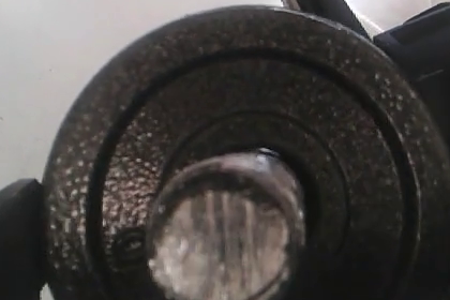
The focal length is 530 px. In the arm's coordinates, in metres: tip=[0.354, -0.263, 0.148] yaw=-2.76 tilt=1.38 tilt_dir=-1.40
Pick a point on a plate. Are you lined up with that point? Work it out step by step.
Plate: at (259, 88)
Spot straight below the gripper: (254, 215)
Offset right in the picture ≈ -0.019 m
Offset up in the picture ≈ 0.013 m
Picture right, in the arm's axes = (cos(yaw), sin(yaw)) = (cos(-2.76), sin(-2.76)) = (-0.928, -0.372)
Picture up, in the arm's axes = (-sin(yaw), cos(yaw)) = (0.372, -0.928)
Move = offset right × picture right + offset up × picture up = -0.019 × (-0.928, -0.372) + 0.013 × (0.372, -0.928) = (0.022, -0.005) m
Goal = tip + move = (0.354, -0.263) + (0.022, -0.005) = (0.376, -0.268) m
Length of the move = √(0.022² + (-0.005)²) = 0.023 m
Lined up (within 0.02 m)? 0.023 ≥ 0.02, so no
